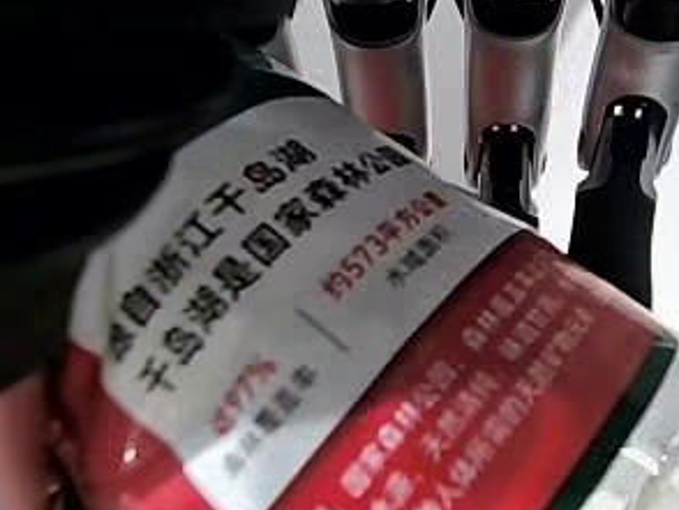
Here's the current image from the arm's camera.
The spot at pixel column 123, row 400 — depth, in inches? 3.2 inches
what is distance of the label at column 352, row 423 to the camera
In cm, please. 7.3 centimetres
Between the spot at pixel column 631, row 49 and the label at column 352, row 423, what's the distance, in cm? 8.4 centimetres
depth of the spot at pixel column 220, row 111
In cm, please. 8.2 centimetres
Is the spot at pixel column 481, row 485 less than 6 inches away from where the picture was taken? Yes
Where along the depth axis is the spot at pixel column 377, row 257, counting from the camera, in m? 0.079 metres
